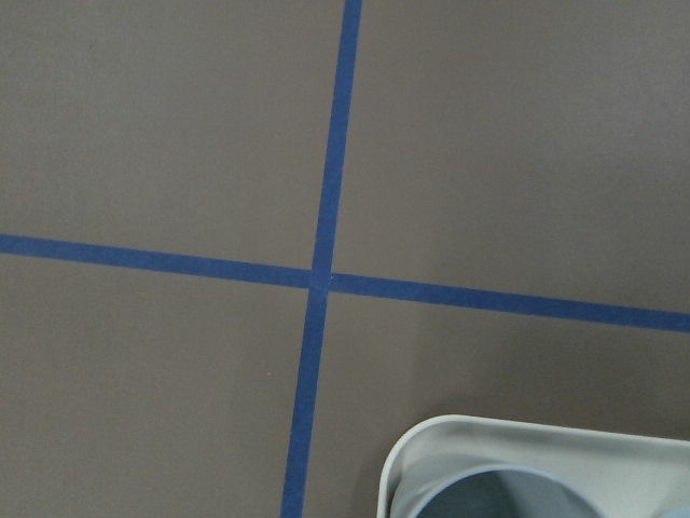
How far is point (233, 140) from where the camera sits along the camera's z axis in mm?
270

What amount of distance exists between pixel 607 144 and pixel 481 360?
0.456ft

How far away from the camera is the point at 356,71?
280 mm

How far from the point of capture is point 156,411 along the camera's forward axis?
242 millimetres

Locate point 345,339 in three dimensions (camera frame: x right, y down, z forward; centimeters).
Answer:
(0.0, 3.9, 25.0)

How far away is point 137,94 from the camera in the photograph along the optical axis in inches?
10.81

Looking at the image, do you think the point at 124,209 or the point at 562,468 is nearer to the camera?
the point at 562,468

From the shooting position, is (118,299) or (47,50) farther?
(47,50)

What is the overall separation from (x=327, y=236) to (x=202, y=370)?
0.091 m

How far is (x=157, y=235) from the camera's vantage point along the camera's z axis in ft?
0.849

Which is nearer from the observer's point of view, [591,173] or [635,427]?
[635,427]

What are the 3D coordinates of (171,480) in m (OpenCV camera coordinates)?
(-0.082, 0.103, 0.235)

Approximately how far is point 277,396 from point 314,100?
158 mm

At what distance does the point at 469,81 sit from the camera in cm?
28.0

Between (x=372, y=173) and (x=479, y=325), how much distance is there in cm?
9.7

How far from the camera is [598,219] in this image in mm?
265

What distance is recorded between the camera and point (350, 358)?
0.814 feet

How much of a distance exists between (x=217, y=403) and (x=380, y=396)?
0.079 metres

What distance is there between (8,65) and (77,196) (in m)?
0.090

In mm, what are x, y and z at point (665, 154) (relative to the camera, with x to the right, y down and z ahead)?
(175, -59, 273)

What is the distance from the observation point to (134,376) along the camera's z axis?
0.803ft
